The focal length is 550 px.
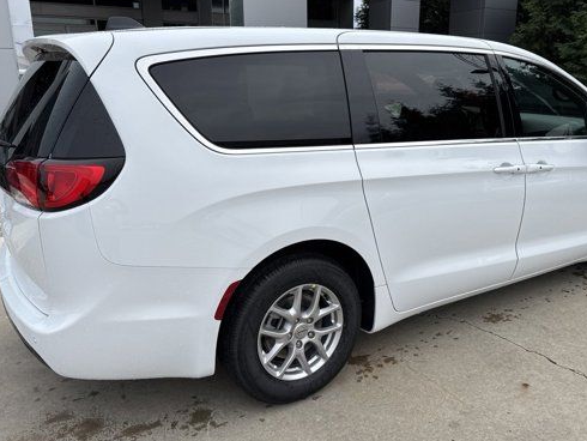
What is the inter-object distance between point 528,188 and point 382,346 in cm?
130

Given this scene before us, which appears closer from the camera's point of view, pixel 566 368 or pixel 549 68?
pixel 566 368

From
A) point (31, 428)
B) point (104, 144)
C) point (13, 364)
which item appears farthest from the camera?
point (13, 364)

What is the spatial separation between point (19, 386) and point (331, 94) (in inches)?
87.9

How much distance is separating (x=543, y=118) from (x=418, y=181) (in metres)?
1.25

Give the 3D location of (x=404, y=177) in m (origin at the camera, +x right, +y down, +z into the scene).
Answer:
(0.56, -0.22, 2.76)

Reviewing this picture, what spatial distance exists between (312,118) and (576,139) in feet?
6.67

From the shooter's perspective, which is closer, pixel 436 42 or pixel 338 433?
pixel 338 433

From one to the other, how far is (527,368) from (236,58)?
222 centimetres

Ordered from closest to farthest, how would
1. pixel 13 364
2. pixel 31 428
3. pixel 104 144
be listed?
pixel 104 144 < pixel 31 428 < pixel 13 364

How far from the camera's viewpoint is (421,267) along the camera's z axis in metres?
2.95

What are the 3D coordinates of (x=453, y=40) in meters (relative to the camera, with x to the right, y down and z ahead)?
(0.94, -1.06, 3.19)

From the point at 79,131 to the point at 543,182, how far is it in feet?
8.61

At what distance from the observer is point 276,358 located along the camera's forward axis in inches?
107

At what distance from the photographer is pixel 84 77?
2.25 metres

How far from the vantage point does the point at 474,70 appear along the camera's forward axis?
3202mm

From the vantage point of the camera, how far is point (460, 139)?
9.95 feet

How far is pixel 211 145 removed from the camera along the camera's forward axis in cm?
232

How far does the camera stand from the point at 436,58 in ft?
10.0

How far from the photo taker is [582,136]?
362 centimetres

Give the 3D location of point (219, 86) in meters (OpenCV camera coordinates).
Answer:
(-0.32, -0.58, 2.40)

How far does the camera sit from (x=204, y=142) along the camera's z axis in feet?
7.59

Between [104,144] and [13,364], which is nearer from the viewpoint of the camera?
[104,144]
